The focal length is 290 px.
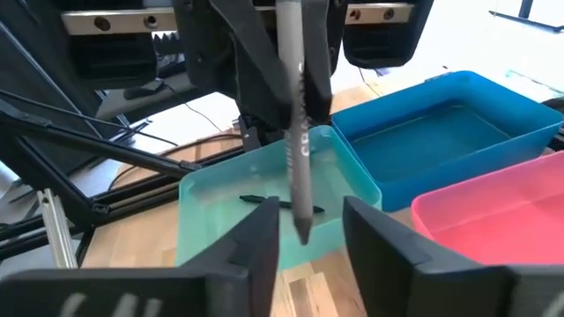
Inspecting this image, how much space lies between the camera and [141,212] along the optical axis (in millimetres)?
518

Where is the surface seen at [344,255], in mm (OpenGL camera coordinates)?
(71, -121, -358)

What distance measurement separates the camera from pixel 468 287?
0.142ft

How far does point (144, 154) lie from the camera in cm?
46.0

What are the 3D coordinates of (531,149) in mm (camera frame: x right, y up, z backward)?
(320, 13, -371)

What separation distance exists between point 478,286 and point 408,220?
1.189 feet

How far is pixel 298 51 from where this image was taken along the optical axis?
0.095 meters

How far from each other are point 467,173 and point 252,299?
0.386 m

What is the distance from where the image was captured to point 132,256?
441 millimetres

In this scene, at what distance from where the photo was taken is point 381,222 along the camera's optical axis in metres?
0.082

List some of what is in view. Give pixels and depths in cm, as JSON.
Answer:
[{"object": "black pen", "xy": [252, 198], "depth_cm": 46.5}, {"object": "grey crayon", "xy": [298, 132], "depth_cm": 9.6}]

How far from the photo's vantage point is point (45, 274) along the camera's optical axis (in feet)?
0.118

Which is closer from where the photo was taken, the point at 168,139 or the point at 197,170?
the point at 197,170

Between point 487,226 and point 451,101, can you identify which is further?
point 451,101

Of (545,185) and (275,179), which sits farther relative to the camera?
(275,179)

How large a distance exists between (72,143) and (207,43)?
1.297 ft

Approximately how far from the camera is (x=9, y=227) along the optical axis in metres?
0.542

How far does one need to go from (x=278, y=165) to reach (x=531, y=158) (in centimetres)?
36.6
